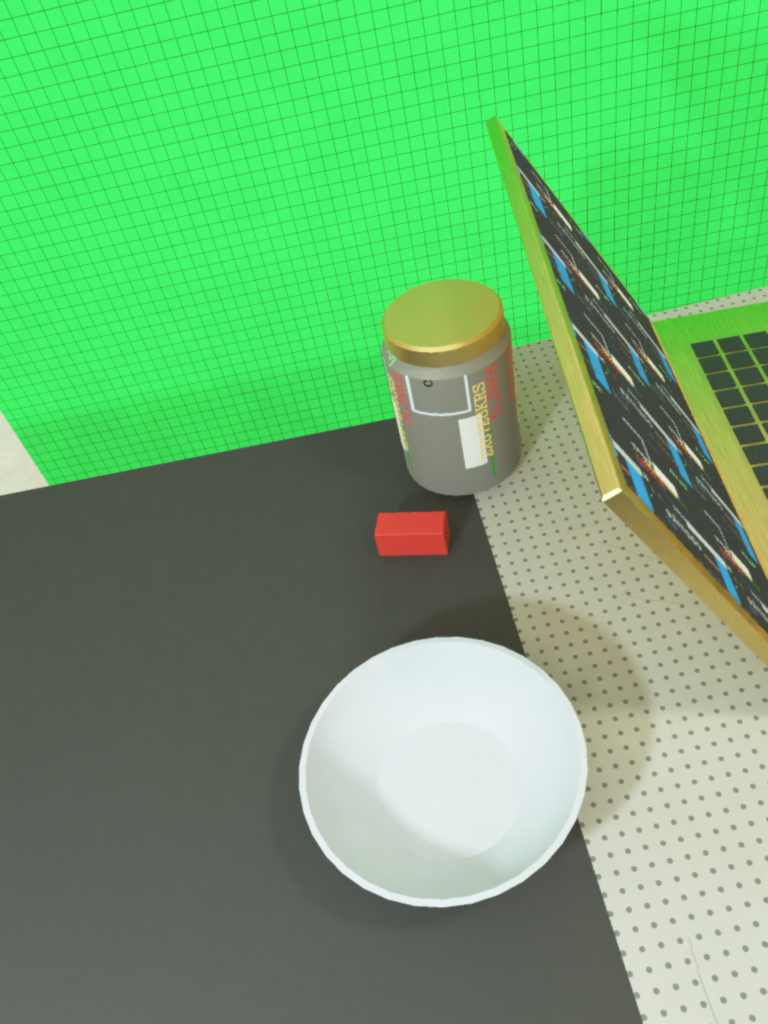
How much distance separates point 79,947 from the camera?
16.90 inches

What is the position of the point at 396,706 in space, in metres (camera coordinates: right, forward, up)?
(0.007, 0.474, -0.107)

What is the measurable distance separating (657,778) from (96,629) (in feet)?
1.174

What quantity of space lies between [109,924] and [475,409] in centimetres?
34.6

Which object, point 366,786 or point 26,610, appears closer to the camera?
point 366,786

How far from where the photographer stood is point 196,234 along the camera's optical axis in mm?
925

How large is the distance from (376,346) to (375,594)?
0.560 metres

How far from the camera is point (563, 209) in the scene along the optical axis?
579 millimetres

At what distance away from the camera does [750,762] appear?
43.1cm

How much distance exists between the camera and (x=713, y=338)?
0.639m

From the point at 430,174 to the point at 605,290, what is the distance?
42.4 cm

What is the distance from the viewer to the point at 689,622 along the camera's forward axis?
49.2 centimetres

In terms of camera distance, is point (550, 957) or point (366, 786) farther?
point (366, 786)

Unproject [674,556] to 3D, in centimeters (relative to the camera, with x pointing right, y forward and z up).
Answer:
(11.5, 34.3, -1.8)

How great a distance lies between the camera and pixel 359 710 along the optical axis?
46.7 cm

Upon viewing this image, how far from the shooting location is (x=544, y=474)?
59.2 cm

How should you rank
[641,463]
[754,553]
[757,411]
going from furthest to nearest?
[757,411] > [754,553] > [641,463]
